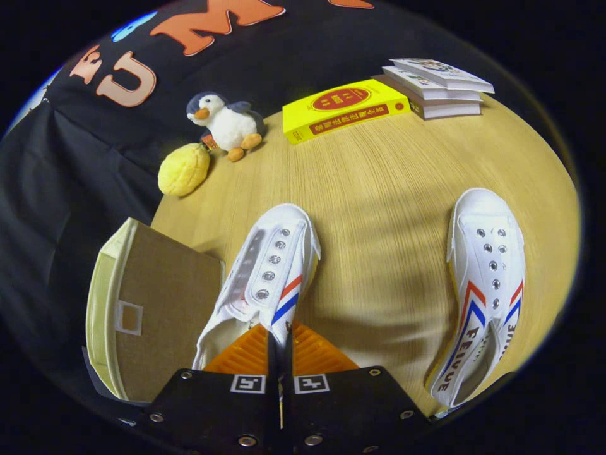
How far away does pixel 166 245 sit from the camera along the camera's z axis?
8.62 inches

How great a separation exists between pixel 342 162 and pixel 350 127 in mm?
113

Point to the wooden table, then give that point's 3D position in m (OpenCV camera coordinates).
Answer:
(373, 189), at (0.096, -0.059, 0.265)

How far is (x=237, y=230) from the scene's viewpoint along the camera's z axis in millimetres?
341

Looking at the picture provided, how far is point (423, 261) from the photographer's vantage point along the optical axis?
0.190m

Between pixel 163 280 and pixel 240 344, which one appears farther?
pixel 163 280

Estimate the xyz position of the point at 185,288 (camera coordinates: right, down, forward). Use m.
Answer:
(-0.149, 0.089, 0.223)

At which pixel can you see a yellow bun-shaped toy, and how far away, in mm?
[183,170], 449 mm

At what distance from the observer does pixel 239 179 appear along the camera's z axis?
1.397 feet

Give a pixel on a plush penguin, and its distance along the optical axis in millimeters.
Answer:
(226, 124), 412 millimeters

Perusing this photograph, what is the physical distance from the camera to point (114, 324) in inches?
4.48

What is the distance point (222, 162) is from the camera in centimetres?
51.1

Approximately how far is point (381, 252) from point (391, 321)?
0.085 metres

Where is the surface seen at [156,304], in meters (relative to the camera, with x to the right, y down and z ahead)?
(-0.162, 0.098, 0.174)

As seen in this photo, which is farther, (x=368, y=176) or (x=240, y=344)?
(x=368, y=176)

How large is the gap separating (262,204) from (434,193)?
267mm

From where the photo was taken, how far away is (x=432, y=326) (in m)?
0.150

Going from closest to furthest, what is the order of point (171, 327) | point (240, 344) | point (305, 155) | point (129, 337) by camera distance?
1. point (240, 344)
2. point (129, 337)
3. point (171, 327)
4. point (305, 155)

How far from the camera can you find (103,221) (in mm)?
700

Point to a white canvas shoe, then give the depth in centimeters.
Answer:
(267, 271), 15.8 centimeters

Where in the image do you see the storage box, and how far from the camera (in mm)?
[152,309], 166 mm

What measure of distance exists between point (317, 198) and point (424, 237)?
161 mm

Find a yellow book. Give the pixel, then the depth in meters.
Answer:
[344, 109], 0.334 meters
